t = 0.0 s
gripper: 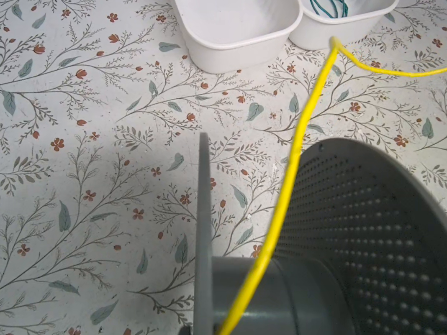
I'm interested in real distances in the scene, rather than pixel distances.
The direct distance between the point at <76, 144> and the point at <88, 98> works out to 0.07m.
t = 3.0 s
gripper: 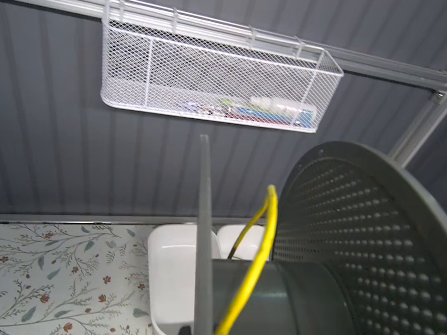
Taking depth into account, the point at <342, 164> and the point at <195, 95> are 0.35m apart.
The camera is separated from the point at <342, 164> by 0.13m.
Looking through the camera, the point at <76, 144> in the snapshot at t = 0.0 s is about 0.35m away.
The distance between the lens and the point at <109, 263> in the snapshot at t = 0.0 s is 0.30m.
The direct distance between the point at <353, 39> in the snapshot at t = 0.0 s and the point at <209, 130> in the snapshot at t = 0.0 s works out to 0.27m.
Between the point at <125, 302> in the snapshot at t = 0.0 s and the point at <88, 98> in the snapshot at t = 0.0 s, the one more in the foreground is the point at <125, 302> in the snapshot at t = 0.0 s.
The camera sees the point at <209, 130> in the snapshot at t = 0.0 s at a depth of 0.38m.
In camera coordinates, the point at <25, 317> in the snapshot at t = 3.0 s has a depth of 0.47m.
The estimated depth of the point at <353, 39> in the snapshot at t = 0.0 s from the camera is 0.46m.
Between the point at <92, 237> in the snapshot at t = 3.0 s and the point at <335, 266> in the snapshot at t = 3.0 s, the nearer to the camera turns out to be the point at <335, 266> in the snapshot at t = 3.0 s.
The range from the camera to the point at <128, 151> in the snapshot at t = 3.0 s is 0.63m.
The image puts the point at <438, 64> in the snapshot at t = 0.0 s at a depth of 0.49m.
